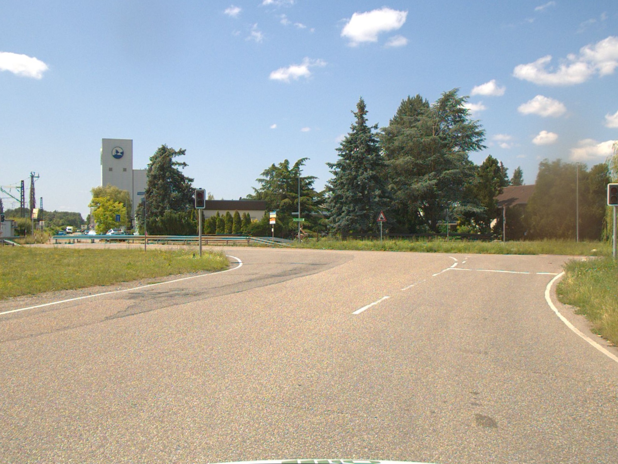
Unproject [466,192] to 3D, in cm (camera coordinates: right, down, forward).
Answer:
(1783, -430, 7114)

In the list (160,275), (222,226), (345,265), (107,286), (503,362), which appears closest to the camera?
(503,362)

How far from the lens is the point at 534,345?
8567 millimetres

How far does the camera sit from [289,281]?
55.2 feet

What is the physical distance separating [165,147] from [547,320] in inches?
2517

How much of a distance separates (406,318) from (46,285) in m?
9.35

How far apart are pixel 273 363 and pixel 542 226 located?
6857cm

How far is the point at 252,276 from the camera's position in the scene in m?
18.5

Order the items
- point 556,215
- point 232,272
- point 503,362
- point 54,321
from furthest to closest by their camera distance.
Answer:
point 556,215
point 232,272
point 54,321
point 503,362

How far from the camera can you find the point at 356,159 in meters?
66.0

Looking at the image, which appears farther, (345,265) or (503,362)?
(345,265)

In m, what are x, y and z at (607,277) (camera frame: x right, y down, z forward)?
(7.51, 1.09, 15.82)

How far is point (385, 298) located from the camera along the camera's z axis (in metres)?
13.3

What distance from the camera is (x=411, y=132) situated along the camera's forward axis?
70.2 metres

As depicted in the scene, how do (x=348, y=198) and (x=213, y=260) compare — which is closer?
(x=213, y=260)

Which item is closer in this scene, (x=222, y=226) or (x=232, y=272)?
(x=232, y=272)

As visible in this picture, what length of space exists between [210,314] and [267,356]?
346cm

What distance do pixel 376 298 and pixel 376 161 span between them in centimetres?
5462

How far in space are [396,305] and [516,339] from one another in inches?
140

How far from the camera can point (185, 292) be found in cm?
1388

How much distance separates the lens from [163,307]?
11.3 metres

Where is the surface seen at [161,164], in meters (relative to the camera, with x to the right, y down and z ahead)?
(-16.04, -7.02, 67.55)

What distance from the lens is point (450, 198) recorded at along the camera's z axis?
69944 mm
